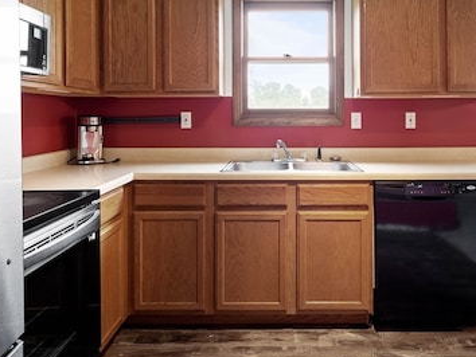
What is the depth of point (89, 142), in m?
2.965
